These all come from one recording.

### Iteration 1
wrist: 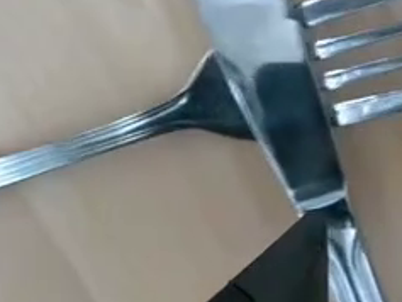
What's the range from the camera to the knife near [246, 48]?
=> Approx. 4.4 inches.

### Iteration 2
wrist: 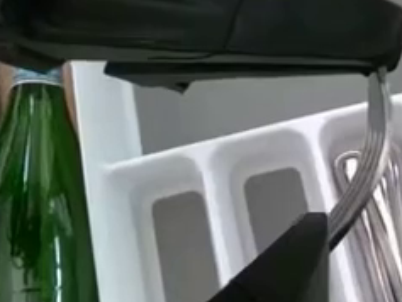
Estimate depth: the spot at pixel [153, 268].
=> Approx. 13.1 inches.
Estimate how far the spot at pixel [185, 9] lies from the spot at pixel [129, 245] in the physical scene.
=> Approx. 8.9 inches.
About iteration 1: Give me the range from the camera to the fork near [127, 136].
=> Approx. 5.3 inches.

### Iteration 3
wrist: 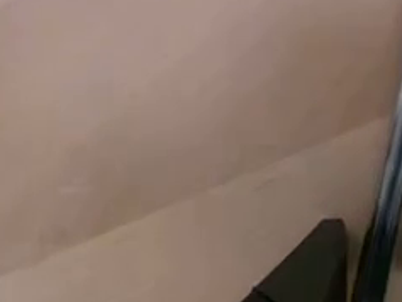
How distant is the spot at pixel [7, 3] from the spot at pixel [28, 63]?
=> Approx. 0.5 inches.
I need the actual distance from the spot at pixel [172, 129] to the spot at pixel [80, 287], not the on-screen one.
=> Approx. 1.5 inches.
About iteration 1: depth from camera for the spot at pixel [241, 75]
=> Approx. 4.4 inches.
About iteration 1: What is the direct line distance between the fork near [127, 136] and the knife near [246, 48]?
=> Approx. 1.5 inches.
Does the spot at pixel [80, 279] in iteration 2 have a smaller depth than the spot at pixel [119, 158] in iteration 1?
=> No.
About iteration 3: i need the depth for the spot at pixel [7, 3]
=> Approx. 4.5 inches.
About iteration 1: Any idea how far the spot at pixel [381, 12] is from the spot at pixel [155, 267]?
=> Approx. 3.3 inches.
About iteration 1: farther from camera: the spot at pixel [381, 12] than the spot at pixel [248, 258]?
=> No.
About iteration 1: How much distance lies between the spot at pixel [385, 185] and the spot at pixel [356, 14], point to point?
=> Approx. 1.6 inches.
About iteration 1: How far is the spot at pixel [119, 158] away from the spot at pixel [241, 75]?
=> Approx. 1.6 inches.
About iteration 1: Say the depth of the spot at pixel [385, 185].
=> Approx. 5.0 inches.
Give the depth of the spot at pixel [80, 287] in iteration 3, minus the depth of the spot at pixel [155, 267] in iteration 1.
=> -1.0 inches.
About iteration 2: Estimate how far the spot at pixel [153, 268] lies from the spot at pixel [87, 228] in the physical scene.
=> Approx. 1.9 inches.
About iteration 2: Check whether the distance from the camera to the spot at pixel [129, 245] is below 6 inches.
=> No.
